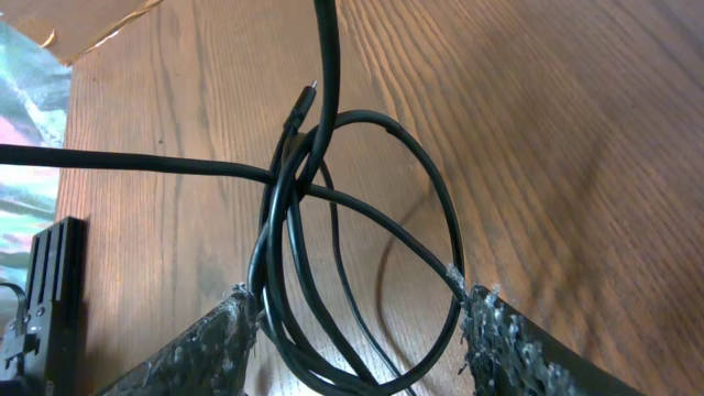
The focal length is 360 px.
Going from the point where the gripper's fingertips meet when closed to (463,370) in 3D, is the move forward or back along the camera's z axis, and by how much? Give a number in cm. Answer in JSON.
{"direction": "forward", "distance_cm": 13.5}

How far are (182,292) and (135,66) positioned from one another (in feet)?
1.253

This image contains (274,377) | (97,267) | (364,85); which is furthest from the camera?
(97,267)

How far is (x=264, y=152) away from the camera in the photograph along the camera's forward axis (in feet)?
1.206

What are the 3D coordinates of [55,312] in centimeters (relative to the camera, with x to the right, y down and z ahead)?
(-29.9, 11.9, 36.1)

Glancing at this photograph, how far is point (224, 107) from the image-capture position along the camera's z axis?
0.418m

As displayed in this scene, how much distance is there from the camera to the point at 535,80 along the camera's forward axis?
0.937 ft

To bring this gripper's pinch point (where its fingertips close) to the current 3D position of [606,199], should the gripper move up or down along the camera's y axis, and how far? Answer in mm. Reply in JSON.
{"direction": "up", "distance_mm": 32}

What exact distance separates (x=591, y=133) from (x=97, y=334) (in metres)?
0.483

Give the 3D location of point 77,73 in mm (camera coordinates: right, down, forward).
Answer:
(-461, -209, 601)

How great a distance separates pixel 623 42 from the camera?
0.271 meters

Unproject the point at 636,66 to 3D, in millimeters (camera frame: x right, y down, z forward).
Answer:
(212, -95, 260)

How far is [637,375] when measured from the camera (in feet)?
0.648

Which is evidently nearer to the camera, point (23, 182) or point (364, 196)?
point (364, 196)

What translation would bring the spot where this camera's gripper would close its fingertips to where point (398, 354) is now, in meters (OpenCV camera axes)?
(0.035, 0.076, 0.153)

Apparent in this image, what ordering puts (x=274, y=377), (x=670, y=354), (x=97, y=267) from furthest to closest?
(x=97, y=267) → (x=274, y=377) → (x=670, y=354)

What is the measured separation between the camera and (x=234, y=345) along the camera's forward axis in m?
0.080

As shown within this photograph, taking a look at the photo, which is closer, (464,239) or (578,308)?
(578,308)

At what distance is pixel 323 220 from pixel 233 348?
0.759 feet

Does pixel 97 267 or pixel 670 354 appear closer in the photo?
pixel 670 354

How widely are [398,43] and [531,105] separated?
0.475 feet

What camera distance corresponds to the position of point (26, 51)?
60.1 centimetres

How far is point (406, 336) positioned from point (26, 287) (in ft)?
1.410

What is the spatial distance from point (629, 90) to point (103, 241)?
0.529 metres

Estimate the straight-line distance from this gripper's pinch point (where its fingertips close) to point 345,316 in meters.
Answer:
0.186

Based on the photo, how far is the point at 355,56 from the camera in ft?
1.213

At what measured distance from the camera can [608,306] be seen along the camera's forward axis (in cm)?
21.4
